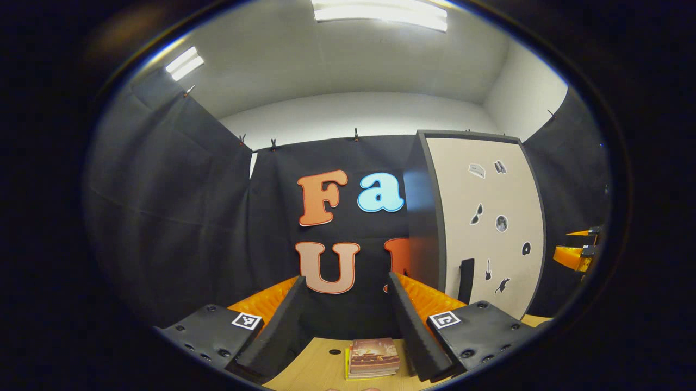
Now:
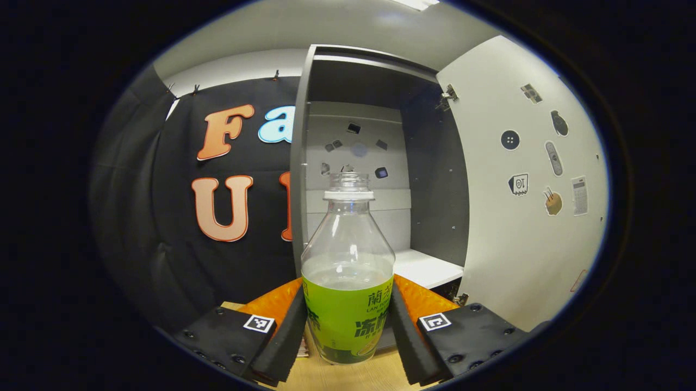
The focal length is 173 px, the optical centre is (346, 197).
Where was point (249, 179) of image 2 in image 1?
[356, 246]
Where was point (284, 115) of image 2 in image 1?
[377, 183]
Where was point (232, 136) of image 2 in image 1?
[332, 204]
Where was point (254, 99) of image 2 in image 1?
[344, 164]
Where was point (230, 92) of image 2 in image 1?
[314, 153]
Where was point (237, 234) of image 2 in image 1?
[342, 288]
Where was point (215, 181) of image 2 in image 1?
[321, 246]
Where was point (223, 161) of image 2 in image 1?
[326, 227]
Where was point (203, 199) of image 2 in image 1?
[309, 260]
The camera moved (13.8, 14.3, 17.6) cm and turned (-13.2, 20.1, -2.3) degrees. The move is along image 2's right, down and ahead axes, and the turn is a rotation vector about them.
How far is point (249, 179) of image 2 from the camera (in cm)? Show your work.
In image 1: (356, 246)
Lens distortion: too large to triangulate
Depth by eye ≈ 59.5 cm
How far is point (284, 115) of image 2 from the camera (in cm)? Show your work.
In image 1: (377, 183)
Lens distortion: too large to triangulate
Depth by eye ≈ 65.1 cm
